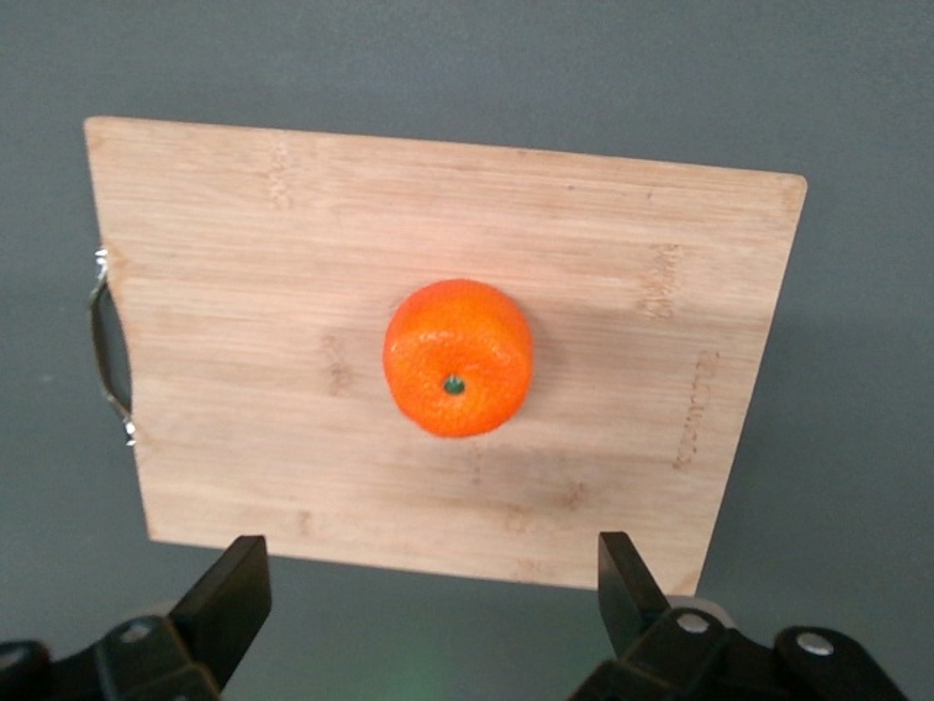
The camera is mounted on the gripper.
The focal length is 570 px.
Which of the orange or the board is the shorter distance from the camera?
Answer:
It's the orange.
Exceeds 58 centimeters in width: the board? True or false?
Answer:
False.
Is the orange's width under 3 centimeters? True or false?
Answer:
False.
